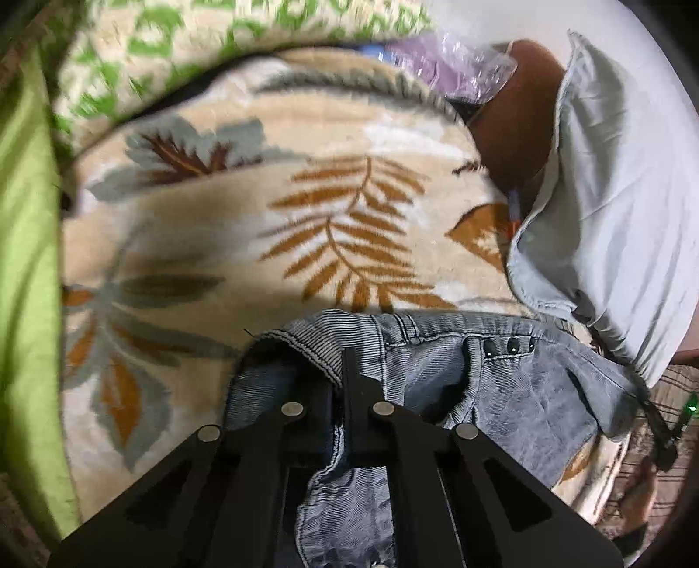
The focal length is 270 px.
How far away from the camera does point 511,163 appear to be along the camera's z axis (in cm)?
25.8

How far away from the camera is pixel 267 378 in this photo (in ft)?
0.391

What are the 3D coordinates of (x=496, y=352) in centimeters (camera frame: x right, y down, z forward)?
(12.3, 5.1, 17.6)

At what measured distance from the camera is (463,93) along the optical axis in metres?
0.261

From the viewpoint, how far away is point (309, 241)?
171 mm

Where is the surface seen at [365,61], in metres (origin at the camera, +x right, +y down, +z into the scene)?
(0.030, -0.229, 0.202)

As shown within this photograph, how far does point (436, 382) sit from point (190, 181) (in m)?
0.201

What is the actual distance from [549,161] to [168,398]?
0.394 m

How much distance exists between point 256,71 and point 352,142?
0.130 metres

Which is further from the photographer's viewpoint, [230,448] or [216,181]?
[216,181]

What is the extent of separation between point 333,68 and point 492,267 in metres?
0.250

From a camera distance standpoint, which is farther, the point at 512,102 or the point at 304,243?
the point at 512,102

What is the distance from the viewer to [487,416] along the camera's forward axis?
0.527 feet

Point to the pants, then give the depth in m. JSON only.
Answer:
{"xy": [516, 393], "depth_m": 0.175}

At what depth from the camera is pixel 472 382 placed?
0.508ft

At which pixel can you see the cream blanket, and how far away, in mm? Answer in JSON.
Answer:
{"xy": [219, 219], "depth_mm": 149}

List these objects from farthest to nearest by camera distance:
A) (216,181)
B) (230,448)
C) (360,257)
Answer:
1. (360,257)
2. (216,181)
3. (230,448)

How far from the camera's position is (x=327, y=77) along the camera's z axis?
205 mm

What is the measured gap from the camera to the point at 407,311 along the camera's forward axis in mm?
181
